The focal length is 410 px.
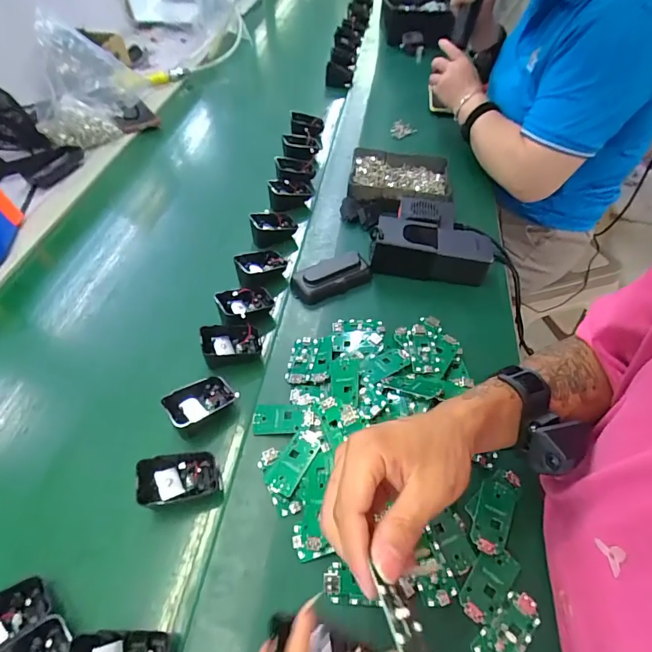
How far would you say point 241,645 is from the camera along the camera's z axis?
32.2cm

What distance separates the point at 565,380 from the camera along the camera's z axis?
0.354 meters

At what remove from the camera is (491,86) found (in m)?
0.765

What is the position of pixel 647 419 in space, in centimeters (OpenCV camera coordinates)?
(20.4, 5.9, 26.3)

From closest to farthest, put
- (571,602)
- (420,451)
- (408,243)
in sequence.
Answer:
1. (420,451)
2. (571,602)
3. (408,243)

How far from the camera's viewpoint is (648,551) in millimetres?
237

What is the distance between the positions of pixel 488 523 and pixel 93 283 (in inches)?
22.20

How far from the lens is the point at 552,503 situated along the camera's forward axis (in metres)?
0.351

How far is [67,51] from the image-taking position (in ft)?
2.384

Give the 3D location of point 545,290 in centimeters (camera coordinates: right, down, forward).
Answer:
(48.7, -7.9, 91.9)

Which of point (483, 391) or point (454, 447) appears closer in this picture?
point (454, 447)

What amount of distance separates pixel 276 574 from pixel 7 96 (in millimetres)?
895

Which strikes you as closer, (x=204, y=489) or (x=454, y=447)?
(x=454, y=447)

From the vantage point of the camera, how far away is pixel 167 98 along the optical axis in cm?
100.3

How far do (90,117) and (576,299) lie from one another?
1090 millimetres

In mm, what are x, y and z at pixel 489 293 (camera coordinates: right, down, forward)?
(221, -44, 561)

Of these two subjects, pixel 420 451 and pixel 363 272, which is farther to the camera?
pixel 363 272

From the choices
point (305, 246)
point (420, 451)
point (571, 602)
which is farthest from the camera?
point (305, 246)

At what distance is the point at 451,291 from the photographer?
0.573 metres

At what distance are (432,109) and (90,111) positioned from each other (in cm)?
69.1

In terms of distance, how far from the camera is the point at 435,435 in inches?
10.57

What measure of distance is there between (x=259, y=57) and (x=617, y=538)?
1.562 meters

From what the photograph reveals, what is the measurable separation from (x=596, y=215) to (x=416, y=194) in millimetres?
402
